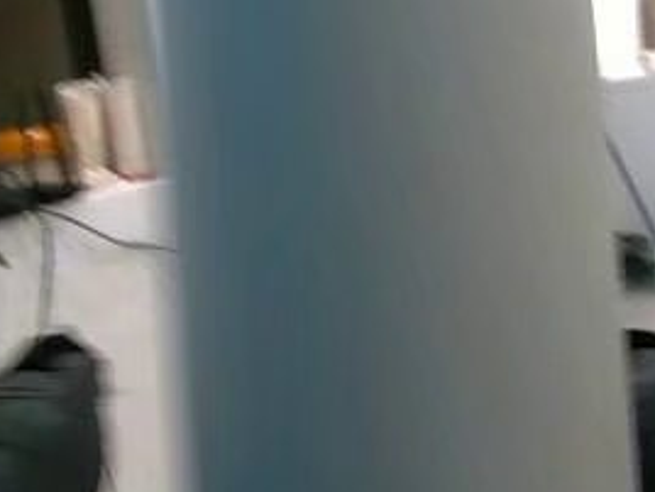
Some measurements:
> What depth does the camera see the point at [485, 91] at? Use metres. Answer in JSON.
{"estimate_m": 0.069}
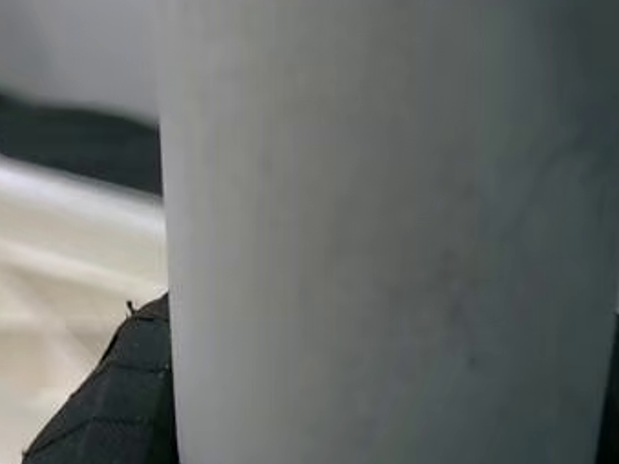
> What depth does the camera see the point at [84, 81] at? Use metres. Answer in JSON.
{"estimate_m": 0.856}
